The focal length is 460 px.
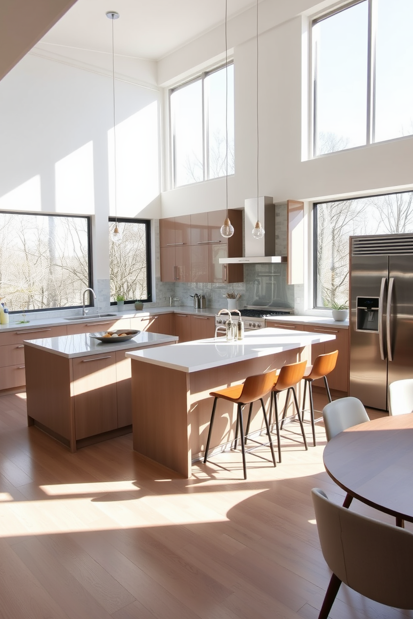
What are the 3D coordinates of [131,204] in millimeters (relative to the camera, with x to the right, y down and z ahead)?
(-1215, -1707, 7428)

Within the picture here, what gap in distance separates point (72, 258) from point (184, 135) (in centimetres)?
284

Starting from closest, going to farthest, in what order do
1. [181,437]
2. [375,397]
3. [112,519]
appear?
[112,519] → [181,437] → [375,397]

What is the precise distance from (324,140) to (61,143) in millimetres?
3604

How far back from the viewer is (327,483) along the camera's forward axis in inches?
132

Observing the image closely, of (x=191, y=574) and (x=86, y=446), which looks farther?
(x=86, y=446)

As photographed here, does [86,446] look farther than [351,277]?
No

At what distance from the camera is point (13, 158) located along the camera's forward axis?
5.96 meters

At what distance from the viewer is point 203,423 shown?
12.1ft

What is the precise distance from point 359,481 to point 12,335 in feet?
15.8

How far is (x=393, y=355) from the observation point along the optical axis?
15.3ft

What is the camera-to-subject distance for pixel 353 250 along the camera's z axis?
489 cm

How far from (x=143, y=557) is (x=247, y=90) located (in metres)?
5.87

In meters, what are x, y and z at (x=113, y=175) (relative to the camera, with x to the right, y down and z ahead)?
(-1.45, -2.10, 7.12)

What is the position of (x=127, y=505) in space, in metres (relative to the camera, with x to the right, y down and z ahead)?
(-0.52, 1.29, 3.08)

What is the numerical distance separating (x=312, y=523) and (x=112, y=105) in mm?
6468

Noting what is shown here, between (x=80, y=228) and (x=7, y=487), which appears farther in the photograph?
(x=80, y=228)

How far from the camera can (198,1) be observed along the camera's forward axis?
19.1 feet

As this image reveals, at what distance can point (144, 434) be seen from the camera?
3.82 m

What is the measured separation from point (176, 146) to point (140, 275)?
2.30m

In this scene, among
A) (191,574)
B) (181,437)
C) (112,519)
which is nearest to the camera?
(191,574)

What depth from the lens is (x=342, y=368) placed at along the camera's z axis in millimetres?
5208

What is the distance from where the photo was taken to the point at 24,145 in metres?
6.05
